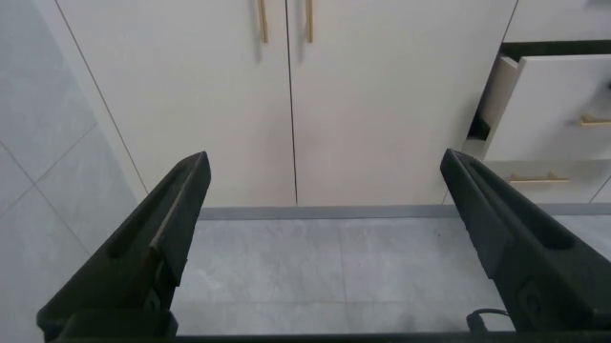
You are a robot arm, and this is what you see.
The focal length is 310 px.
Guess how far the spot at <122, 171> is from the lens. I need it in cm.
84.1cm
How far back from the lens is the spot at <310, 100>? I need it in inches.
26.8in
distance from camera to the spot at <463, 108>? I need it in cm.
69.0cm
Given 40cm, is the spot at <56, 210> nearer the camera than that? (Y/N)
N
